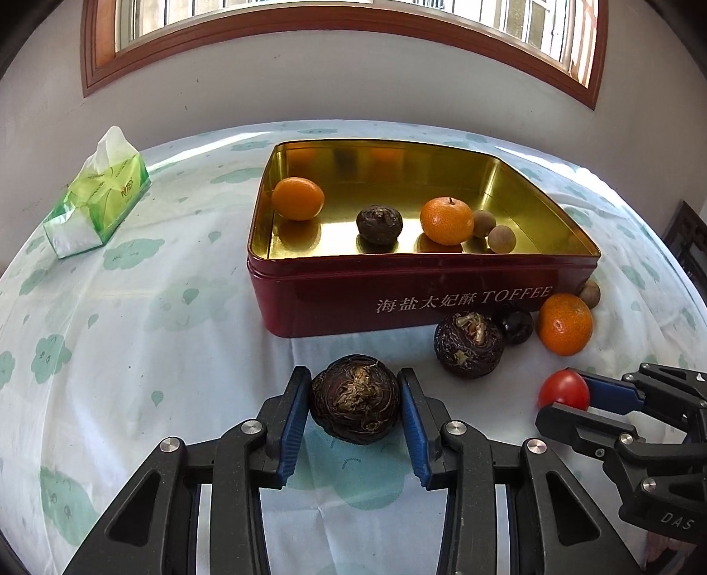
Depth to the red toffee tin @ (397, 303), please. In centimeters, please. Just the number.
13.6
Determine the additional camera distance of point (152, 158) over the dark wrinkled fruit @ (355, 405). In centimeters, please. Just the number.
27.2
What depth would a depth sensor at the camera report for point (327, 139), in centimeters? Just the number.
23.2
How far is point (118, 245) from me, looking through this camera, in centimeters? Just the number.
19.4
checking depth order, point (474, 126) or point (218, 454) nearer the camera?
point (218, 454)
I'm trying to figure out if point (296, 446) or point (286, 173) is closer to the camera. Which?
point (296, 446)
